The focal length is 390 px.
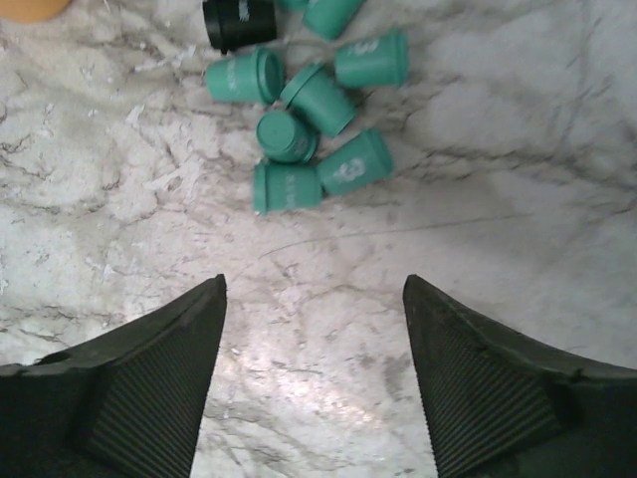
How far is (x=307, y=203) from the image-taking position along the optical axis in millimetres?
250

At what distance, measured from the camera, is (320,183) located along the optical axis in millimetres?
247

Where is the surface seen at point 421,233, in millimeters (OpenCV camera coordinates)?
(68, -5, 265)

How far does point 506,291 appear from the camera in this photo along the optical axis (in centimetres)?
26.1

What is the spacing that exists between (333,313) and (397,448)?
0.347 feet

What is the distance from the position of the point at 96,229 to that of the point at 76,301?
0.185 ft

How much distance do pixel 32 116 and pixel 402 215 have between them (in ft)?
0.922

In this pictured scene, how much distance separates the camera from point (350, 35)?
0.263 meters

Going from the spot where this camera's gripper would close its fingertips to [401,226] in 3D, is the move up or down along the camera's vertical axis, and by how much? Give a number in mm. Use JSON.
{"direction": "up", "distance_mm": 28}

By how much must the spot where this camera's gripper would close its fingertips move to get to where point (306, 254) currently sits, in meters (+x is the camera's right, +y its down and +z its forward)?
(-0.004, -0.009, 0.124)

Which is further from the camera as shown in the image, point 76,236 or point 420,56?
point 76,236

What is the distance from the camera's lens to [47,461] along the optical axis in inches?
2.32

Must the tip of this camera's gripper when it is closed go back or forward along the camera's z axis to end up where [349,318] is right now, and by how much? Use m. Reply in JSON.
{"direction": "forward", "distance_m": 0.123}

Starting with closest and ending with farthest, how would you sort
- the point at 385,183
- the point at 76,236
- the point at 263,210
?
the point at 263,210
the point at 385,183
the point at 76,236

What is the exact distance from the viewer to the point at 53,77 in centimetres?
28.5

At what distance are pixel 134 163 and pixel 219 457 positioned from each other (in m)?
0.223

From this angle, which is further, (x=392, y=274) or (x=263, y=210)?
(x=392, y=274)

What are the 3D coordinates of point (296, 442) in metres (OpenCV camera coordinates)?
(-0.018, 0.145, 0.279)

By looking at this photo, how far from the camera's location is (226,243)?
0.277 m

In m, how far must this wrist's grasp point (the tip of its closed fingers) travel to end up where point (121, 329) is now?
0.069

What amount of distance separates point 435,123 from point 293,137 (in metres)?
0.100

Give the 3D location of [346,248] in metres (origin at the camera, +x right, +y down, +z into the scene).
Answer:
(0.018, 0.005, 0.270)

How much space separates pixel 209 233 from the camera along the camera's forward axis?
278 mm

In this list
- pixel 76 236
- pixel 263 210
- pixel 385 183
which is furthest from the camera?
pixel 76 236

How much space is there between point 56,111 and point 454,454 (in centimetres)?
33.2

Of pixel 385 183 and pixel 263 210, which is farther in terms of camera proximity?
pixel 385 183

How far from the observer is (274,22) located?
24.6 centimetres
